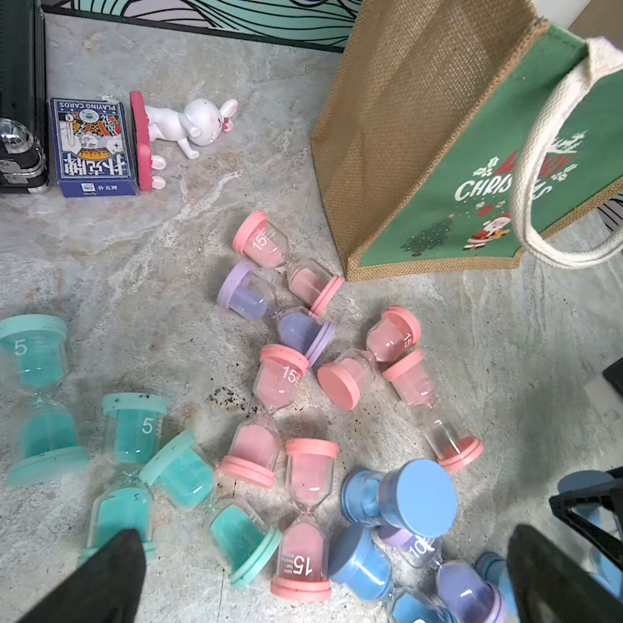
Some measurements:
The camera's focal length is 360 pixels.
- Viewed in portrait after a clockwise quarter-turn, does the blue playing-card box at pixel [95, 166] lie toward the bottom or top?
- Top.
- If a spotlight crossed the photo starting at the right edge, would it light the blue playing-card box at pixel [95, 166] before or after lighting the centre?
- After.
